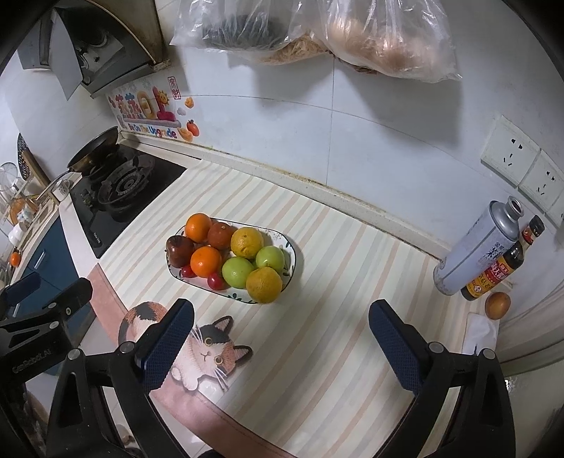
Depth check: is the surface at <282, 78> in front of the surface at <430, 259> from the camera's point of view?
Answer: Yes.
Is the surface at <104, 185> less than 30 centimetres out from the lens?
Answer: No.
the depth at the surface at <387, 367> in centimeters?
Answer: That's 30.0 centimetres.
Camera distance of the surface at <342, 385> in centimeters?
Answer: 29.3 centimetres from the camera.
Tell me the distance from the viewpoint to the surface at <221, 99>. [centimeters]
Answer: 43.0 centimetres from the camera.
